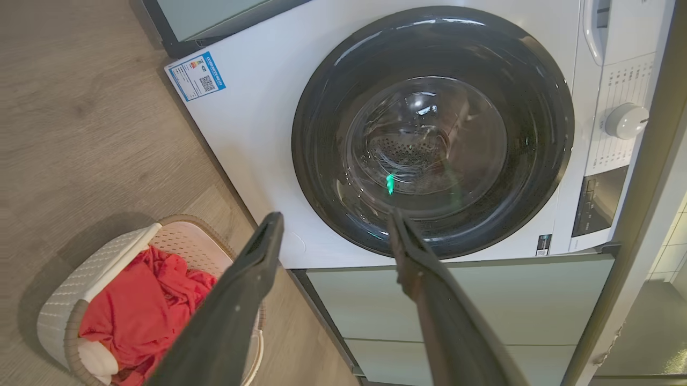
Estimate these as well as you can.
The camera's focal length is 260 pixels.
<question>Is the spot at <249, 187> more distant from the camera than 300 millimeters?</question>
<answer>Yes</answer>
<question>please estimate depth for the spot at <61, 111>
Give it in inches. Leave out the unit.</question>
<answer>14.6</answer>
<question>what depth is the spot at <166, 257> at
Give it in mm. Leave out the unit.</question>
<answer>437</answer>
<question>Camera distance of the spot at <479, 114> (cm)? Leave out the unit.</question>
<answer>43.7</answer>
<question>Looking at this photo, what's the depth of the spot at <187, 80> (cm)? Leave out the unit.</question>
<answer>51.3</answer>
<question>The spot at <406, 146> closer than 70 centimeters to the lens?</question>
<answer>Yes</answer>
